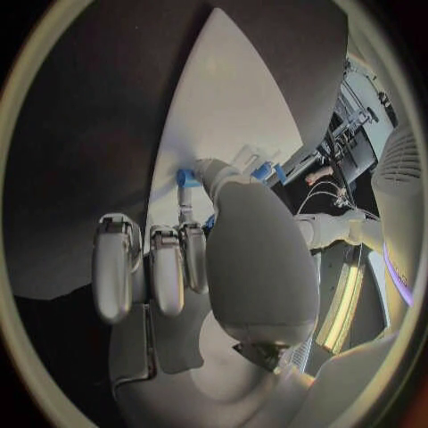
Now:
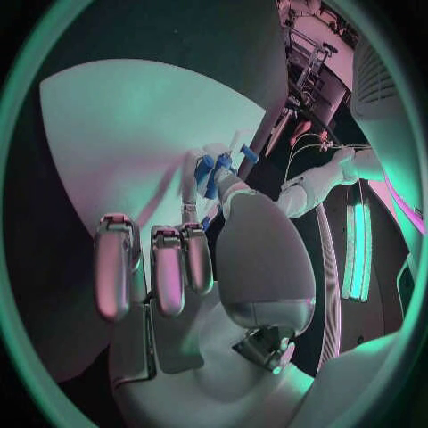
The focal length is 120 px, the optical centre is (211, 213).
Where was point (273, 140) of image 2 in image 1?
[294, 173]
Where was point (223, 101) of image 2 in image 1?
[284, 120]
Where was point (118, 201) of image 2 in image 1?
[191, 146]
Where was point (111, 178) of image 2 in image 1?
[201, 123]
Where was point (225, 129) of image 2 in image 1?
[274, 142]
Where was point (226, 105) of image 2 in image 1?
[283, 125]
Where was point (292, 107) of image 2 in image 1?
[321, 151]
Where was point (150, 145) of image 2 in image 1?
[235, 120]
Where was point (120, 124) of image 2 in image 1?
[231, 90]
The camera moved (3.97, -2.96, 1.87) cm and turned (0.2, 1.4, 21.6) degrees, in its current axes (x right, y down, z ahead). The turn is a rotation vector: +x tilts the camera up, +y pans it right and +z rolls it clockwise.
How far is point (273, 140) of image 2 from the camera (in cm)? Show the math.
Match in image 1: (294, 173)
Lens distortion: too large to triangulate
Depth ≈ 147.5 cm
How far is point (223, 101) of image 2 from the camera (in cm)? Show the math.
Match in image 1: (284, 120)
Lens distortion: too large to triangulate
Depth ≈ 11.5 cm
